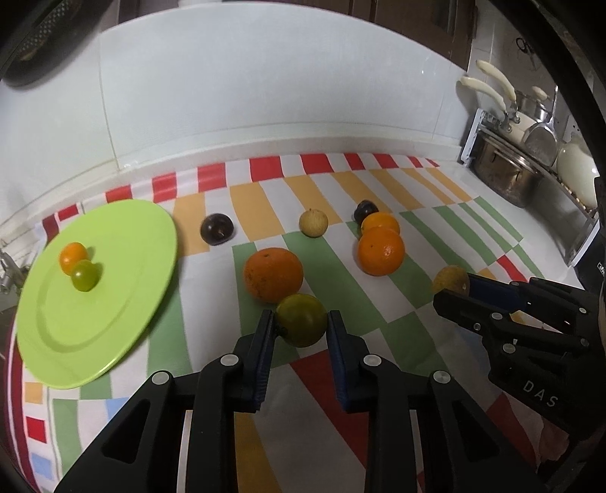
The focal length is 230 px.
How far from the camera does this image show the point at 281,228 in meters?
0.221

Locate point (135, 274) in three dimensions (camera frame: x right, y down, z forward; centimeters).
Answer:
(-13.9, 1.5, 16.1)

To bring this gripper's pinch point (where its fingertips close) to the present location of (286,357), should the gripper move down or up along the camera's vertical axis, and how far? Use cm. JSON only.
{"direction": "down", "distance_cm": 2.8}

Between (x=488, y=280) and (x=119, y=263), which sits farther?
(x=119, y=263)

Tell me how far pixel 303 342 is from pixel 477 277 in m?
0.131

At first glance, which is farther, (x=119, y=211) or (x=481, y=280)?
(x=119, y=211)

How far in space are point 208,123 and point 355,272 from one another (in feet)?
0.824

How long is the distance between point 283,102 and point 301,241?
7.97 inches

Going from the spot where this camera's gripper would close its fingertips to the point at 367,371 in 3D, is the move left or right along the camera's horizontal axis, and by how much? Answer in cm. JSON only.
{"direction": "right", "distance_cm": 2.4}

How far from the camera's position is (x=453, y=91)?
0.325m

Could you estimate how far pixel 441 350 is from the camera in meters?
0.142

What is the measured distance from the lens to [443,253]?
8.55 inches

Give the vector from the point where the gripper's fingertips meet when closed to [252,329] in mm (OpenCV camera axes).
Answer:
(-32, 14, 19)

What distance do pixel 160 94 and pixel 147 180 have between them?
11.3 cm

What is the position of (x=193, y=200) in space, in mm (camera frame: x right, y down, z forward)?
(-126, -67, 248)

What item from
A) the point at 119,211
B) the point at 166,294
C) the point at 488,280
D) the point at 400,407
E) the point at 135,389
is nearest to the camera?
the point at 400,407

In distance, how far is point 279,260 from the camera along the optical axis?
0.152m

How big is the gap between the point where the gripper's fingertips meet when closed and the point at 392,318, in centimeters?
7.7

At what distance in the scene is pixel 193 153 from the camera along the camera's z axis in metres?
0.253

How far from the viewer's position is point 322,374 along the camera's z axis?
0.429 feet

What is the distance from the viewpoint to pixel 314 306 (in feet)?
0.377

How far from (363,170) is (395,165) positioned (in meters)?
0.076

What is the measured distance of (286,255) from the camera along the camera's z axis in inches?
6.16

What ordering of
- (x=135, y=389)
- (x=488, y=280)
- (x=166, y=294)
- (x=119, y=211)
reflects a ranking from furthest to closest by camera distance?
(x=119, y=211), (x=166, y=294), (x=488, y=280), (x=135, y=389)

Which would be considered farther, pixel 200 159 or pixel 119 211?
pixel 200 159

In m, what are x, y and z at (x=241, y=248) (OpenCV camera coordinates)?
(-0.052, -0.008, 0.201)

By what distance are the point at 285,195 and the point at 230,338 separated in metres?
0.177
